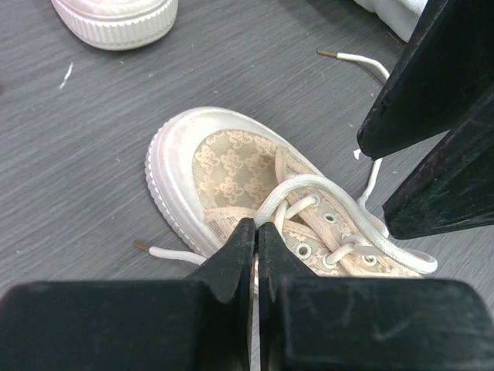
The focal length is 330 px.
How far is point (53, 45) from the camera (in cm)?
25.7
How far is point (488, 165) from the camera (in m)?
0.080
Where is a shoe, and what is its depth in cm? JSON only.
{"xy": [116, 25], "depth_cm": 23.6}
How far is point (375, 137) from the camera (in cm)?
12.5
